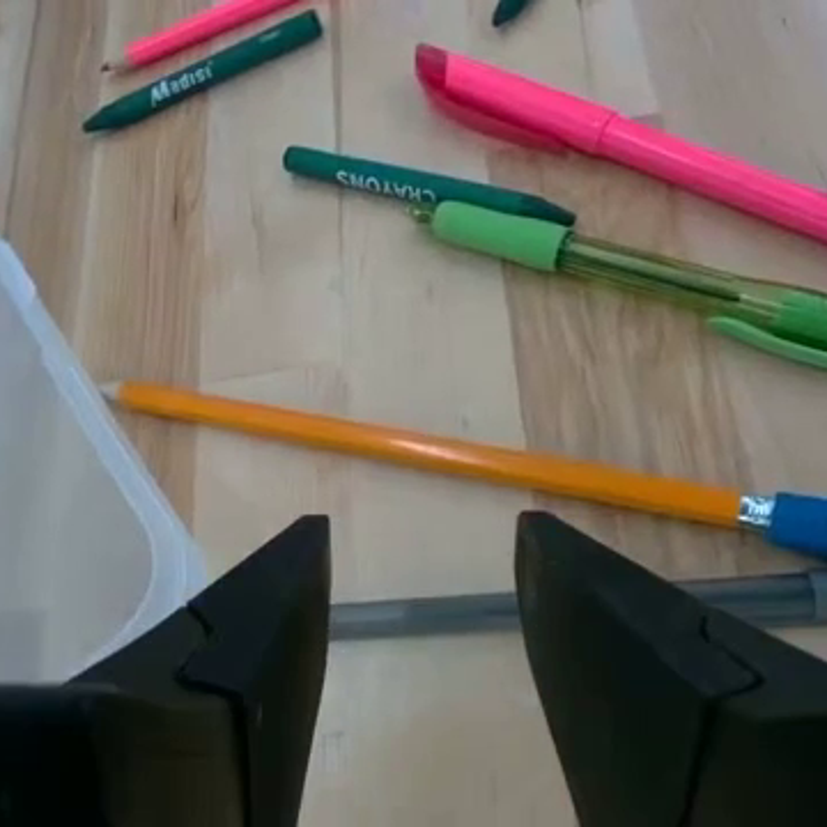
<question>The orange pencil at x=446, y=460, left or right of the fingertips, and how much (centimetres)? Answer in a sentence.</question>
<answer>Lining my fingers up with the orange pencil at x=446, y=460 takes a sideways move of 1.0 centimetres to the right.</answer>
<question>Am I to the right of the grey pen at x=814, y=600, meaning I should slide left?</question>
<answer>no</answer>
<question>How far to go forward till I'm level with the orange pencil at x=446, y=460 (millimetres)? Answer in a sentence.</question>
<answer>The fingertips would draw level with the orange pencil at x=446, y=460 after a forward move of 65 millimetres.</answer>
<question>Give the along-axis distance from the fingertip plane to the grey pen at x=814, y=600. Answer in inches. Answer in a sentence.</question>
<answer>Along the gripper's pointing direction, the grey pen at x=814, y=600 lies ahead of the fingertips by 1.0 inches.</answer>
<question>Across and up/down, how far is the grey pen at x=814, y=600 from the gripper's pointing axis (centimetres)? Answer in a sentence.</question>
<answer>In the gripper frame, pointing the fingers straight at the grey pen at x=814, y=600 calls for a shift of 7.8 centimetres to the right and 2.6 centimetres down.</answer>
